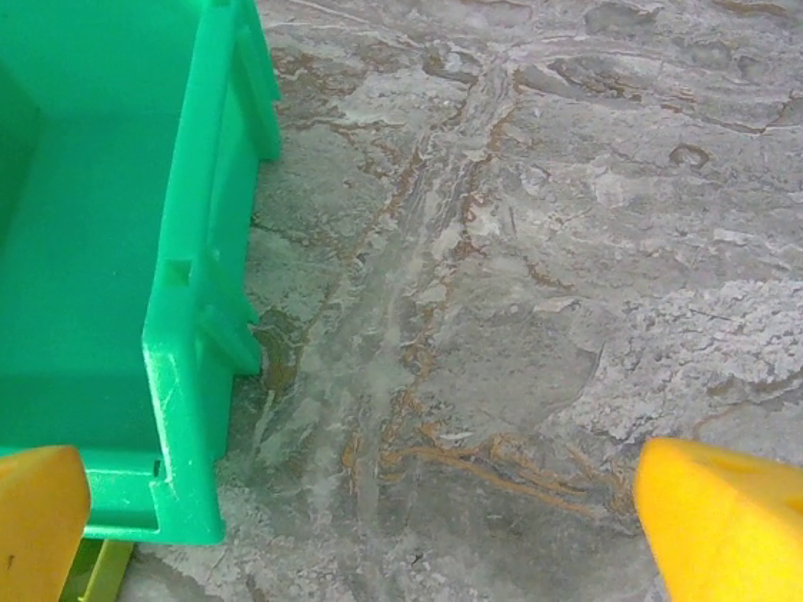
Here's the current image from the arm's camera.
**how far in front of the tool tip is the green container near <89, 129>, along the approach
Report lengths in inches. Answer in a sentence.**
The fingertips would come level with the green container near <89, 129> after a forward move of 6.9 inches.

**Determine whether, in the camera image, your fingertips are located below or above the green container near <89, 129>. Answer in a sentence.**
The fingertips appear below the green container near <89, 129> in the camera image.

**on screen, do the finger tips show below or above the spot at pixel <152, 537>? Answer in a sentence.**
In the photo, the finger tips are above the spot at pixel <152, 537>.

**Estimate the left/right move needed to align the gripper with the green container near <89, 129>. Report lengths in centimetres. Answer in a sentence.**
The lateral shift required before the jaws line up with the green container near <89, 129> is 11.7 centimetres to the left.

